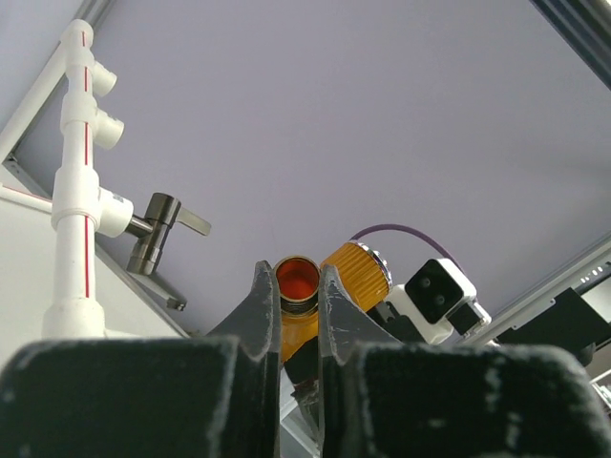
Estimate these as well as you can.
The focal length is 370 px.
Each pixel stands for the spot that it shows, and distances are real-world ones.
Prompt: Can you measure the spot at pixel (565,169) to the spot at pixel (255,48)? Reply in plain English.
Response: Taking depth into account, the spot at pixel (565,169) and the spot at pixel (255,48) are 0.622 metres apart.

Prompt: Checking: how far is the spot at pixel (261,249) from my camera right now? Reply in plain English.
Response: The spot at pixel (261,249) lies at roughly 0.811 metres from the camera.

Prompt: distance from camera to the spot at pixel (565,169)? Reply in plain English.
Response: As far as I can tell, the spot at pixel (565,169) is 0.664 metres from the camera.

